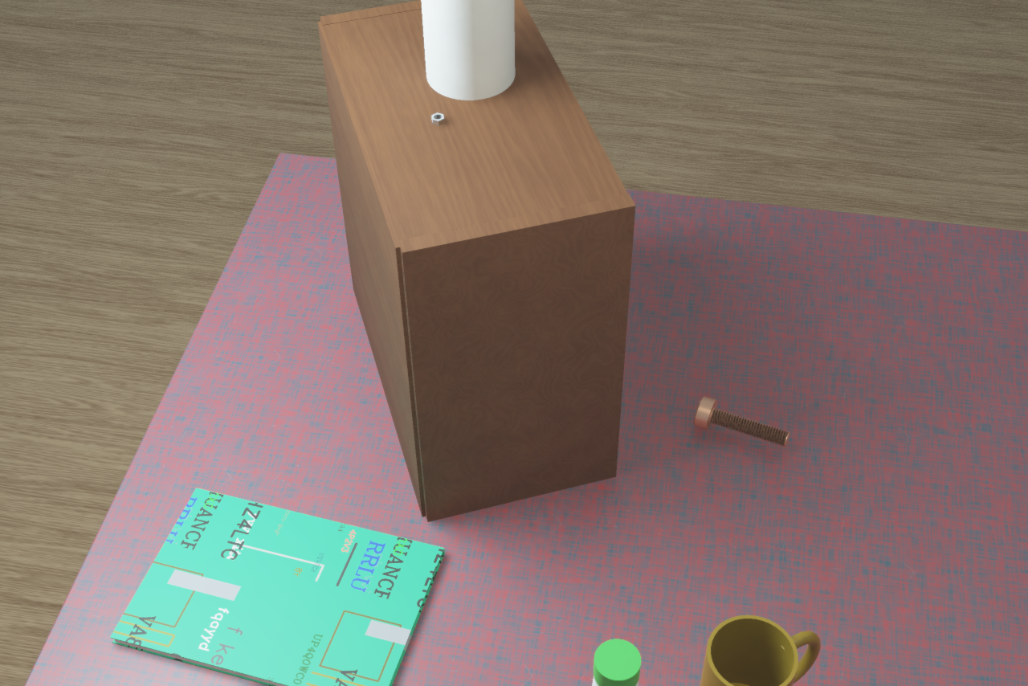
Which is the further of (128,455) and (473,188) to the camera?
(128,455)

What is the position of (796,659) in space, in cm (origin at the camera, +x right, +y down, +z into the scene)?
(21.1, 23.7, 100.2)

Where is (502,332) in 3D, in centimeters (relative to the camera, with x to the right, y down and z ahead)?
(-0.9, -0.8, 107.0)

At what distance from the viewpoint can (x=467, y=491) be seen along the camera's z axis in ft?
3.942

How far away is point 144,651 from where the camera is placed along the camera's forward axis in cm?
112.7

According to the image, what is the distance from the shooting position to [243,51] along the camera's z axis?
9.956 ft

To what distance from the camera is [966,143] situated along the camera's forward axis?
9.110ft

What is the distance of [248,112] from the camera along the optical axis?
2.877 meters

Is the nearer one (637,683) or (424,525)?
(637,683)

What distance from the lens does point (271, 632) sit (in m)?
1.128

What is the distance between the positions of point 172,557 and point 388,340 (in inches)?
10.64

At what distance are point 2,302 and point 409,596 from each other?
5.265ft

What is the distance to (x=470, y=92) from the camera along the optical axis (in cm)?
110.3

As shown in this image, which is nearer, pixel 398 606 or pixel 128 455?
pixel 398 606

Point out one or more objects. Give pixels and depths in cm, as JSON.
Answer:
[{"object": "bolt", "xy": [736, 422], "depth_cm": 126.9}]

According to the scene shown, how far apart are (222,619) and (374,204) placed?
0.379 metres

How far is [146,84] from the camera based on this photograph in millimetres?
2950

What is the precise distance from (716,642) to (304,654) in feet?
1.118
